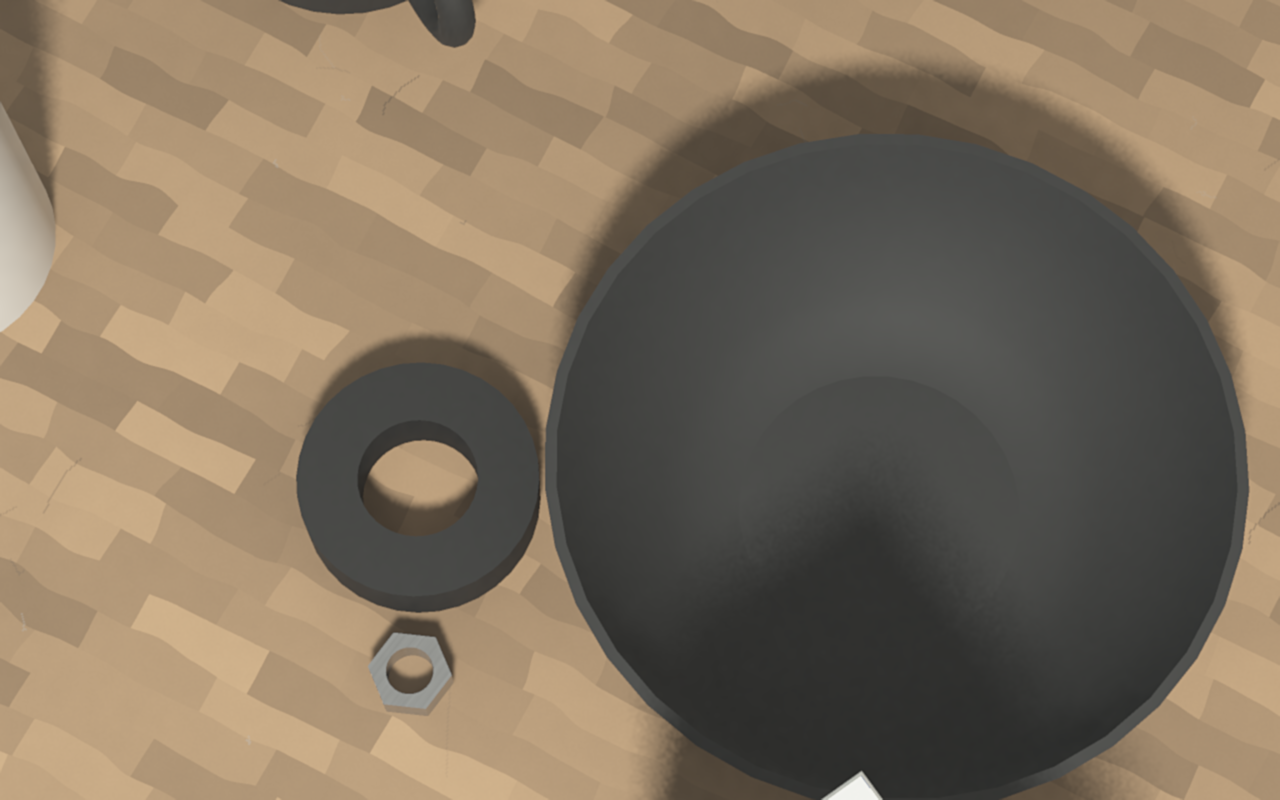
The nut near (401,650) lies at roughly 29.5 inches from the camera.
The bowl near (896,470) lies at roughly 30.3 inches from the camera.
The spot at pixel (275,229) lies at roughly 31.2 inches from the camera.
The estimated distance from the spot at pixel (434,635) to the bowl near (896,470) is 5.2 inches.
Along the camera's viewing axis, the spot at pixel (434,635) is 29.9 inches out.
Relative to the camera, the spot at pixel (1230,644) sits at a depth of 30.0 inches.
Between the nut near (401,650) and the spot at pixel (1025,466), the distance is 6.9 inches.
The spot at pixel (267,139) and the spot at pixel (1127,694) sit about 11.2 inches from each other.
